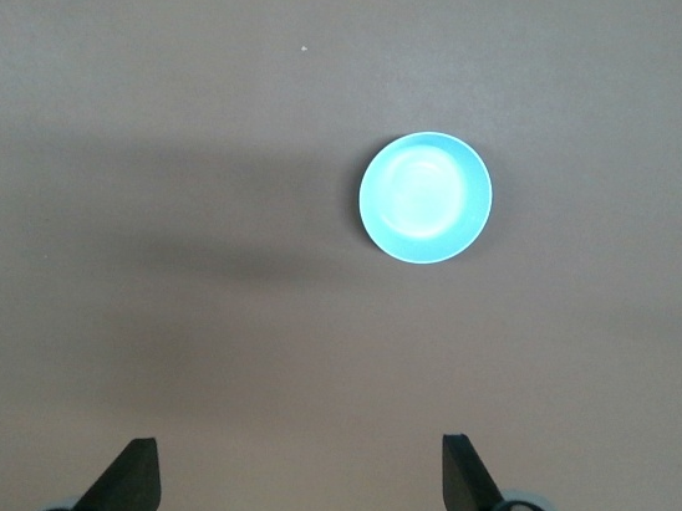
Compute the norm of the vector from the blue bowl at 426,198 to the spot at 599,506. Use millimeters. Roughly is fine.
421

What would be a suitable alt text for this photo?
A light blue bowl sits on a plain brownish-grey surface, with two dark gripper fingers at the bottom edge.

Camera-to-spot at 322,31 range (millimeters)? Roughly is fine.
445

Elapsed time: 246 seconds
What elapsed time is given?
The elapsed time is 246 seconds.

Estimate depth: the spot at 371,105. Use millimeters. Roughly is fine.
459

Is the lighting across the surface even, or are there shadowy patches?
Uneven, with soft shadowy patches

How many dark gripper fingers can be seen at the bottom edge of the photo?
Two fingers

